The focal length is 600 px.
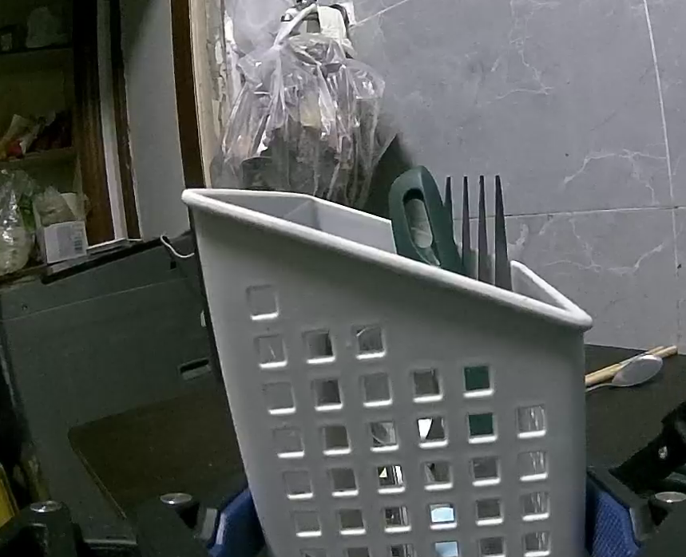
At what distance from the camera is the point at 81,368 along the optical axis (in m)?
1.113

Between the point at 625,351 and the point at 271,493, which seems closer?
the point at 271,493

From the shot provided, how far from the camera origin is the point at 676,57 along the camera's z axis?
0.462 metres

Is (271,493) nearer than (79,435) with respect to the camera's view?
Yes

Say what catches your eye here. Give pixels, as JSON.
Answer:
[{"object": "green handle", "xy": [418, 224]}]

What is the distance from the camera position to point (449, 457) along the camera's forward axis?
4.31 inches

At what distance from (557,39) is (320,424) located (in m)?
0.576

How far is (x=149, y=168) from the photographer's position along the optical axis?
1702 millimetres

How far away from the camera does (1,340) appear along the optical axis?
3.478 ft

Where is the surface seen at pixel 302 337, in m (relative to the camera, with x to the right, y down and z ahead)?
(-0.008, 0.011, 0.111)

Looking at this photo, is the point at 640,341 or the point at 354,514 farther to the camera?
the point at 640,341

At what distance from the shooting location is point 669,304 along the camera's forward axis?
1.682 ft

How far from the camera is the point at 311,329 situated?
11.0 cm

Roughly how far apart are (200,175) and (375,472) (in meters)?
0.884

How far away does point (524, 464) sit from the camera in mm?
108

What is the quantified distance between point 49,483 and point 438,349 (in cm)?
119.8

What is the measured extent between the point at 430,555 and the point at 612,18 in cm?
56.1

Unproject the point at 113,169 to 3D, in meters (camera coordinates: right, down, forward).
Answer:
(-0.780, -0.373, 1.898)
